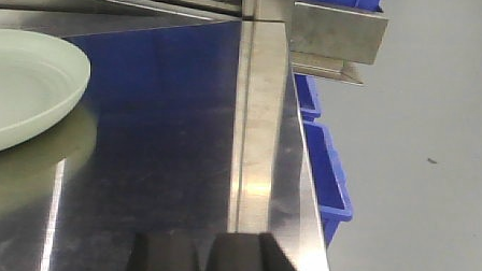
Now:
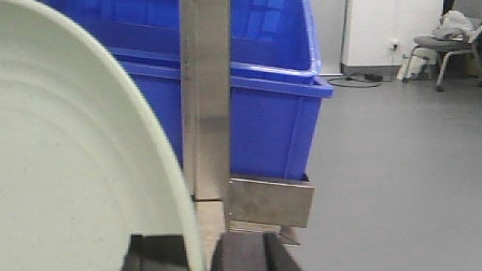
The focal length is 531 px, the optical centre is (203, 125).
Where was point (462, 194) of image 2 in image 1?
out of view
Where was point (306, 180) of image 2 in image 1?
[379, 11]
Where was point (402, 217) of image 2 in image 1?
[460, 97]
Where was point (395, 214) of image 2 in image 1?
[452, 94]
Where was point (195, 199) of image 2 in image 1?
[254, 19]
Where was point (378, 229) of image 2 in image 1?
[432, 107]
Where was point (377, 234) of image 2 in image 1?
[430, 112]
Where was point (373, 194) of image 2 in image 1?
[431, 72]
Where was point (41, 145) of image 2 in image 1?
out of view
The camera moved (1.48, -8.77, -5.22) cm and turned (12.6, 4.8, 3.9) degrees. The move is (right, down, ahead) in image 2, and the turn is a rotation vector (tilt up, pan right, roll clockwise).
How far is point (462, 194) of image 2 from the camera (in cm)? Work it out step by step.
Same point in image 1: out of view, so can't triangulate
Depth by eye ≈ 254.4 cm
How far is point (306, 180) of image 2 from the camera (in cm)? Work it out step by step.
Same point in image 1: (379, 11)
Lens distortion: small
Corrected for the turn = (379, 11) rotated by (-12.6, -4.8, -3.9) degrees = (323, 121)
Parallax in y = 121 - 180 = -59 px
Pixels from centre = 121 - 125 = -4 px
Depth = (focal length * move down - pixels from centre * move ahead) / parallax = (531 * (-8.77) - (-4) * (-5.22)) / (-59) = (-4656.87 - 20.88) / (-59) = -4677.75 / (-59) = 79.3 cm
